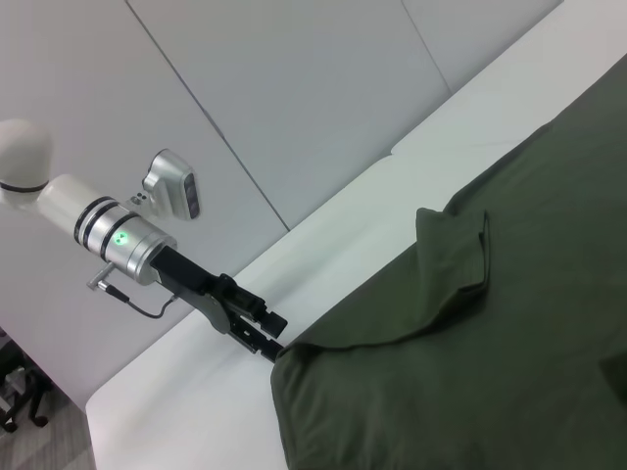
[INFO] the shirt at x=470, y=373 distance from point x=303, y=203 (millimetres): 594
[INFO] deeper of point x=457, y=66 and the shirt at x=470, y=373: point x=457, y=66
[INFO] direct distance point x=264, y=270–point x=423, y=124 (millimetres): 378
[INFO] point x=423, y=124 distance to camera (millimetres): 1007
